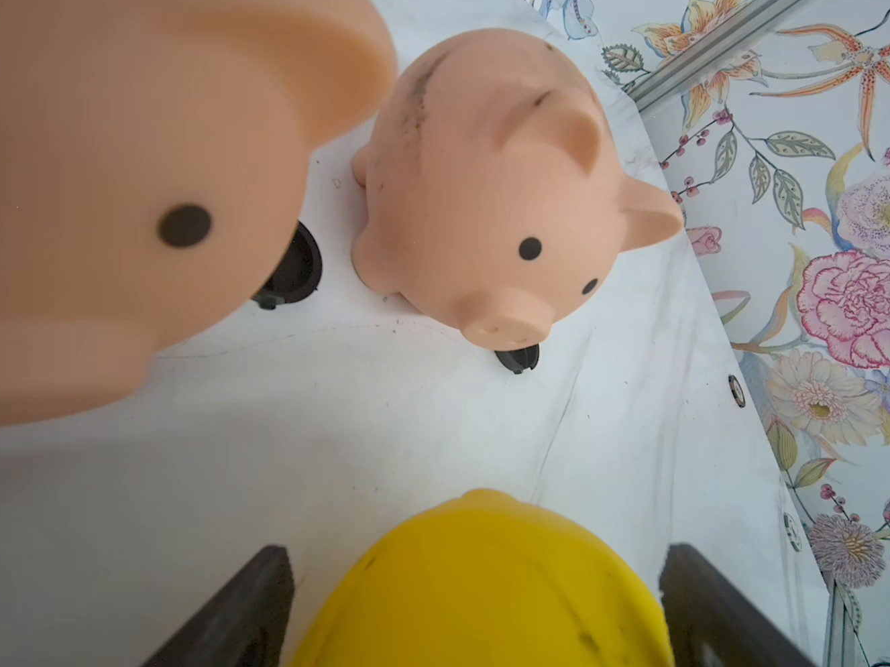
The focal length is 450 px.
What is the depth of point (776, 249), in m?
0.665
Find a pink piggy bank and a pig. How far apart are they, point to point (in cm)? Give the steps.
Pink piggy bank: at (508, 207), depth ~ 13.9 cm
Pig: at (96, 87), depth ~ 5.2 cm
Difference across the image ~ 5.4 cm
Depth difference = 13.9 - 5.2 = 8.7 cm
Total distance = sqrt(difference across the image**2 + depth difference**2) = sqrt(5.4**2 + 8.7**2) = 10.2 cm
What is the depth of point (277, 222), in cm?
8.3
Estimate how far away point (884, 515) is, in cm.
59.5
